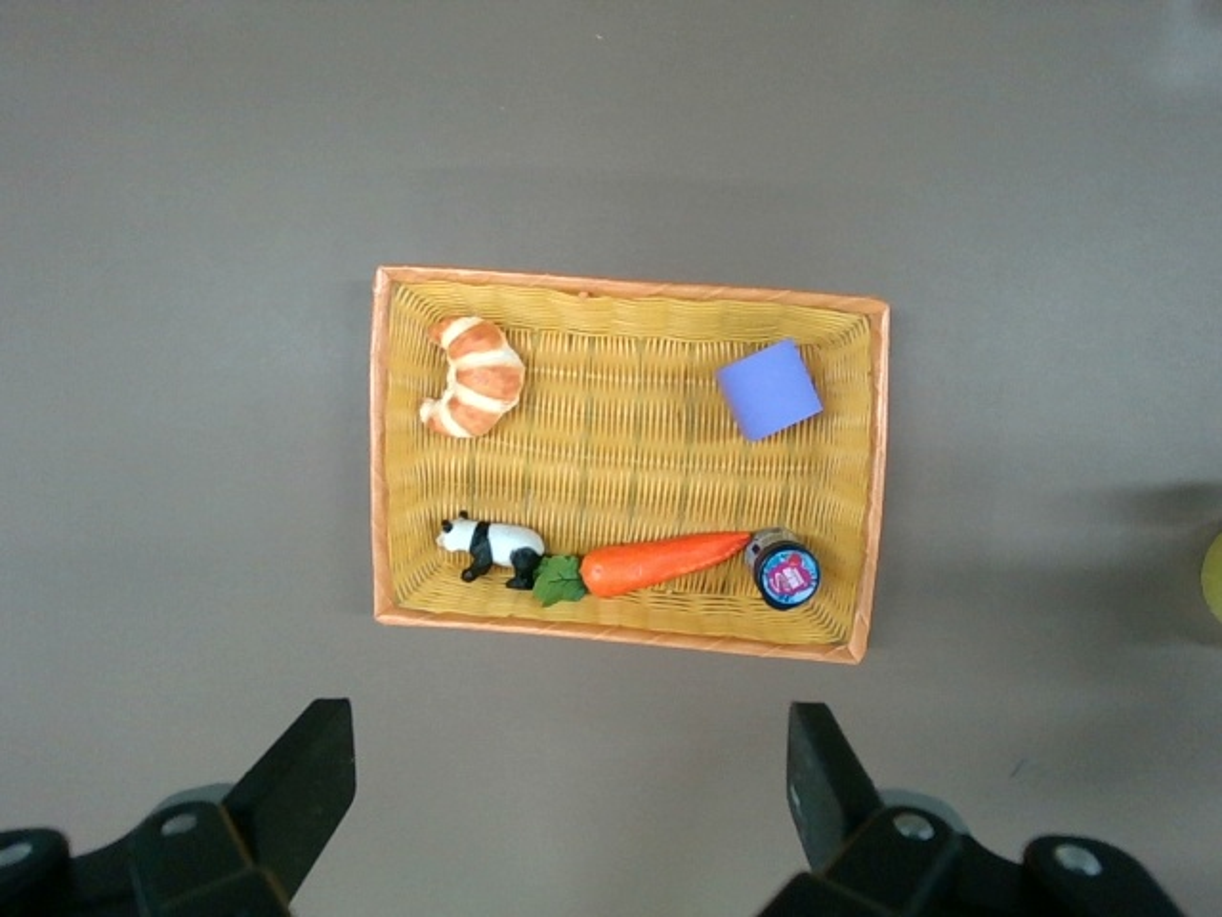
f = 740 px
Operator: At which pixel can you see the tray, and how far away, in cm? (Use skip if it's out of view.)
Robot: (x=631, y=631), 59.1 centimetres
